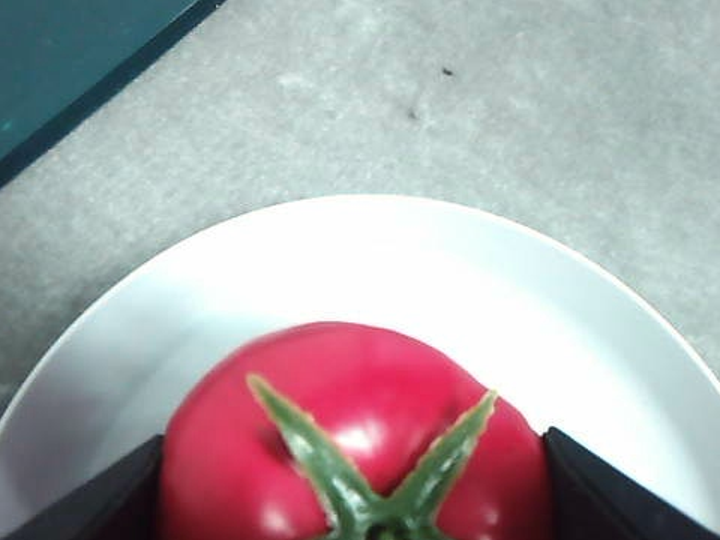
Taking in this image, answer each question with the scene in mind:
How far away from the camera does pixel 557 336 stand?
194mm

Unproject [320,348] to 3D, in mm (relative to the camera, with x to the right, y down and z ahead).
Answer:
(-8, 15, 130)

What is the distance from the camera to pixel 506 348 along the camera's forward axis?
193 millimetres

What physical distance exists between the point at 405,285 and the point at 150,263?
71 millimetres

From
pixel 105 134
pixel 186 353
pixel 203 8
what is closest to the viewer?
pixel 186 353

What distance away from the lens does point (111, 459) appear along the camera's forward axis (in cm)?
16.5

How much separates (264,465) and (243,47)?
16.5 centimetres

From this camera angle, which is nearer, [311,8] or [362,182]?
[362,182]

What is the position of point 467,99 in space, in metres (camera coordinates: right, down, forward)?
(0.037, -0.059, 0.238)

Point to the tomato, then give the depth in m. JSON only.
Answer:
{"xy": [348, 437], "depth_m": 0.116}

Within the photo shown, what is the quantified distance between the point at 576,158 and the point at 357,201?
8.7cm

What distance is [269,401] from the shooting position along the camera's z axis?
11.2cm

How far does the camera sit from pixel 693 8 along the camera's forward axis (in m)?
0.278

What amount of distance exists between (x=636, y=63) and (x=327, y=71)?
117 mm

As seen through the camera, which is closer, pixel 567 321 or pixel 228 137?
pixel 567 321

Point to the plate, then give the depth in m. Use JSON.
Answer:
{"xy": [467, 270], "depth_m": 0.198}

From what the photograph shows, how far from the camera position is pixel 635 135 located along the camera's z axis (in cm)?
24.2

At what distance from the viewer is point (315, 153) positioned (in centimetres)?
21.8

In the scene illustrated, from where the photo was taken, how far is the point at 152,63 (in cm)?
22.5
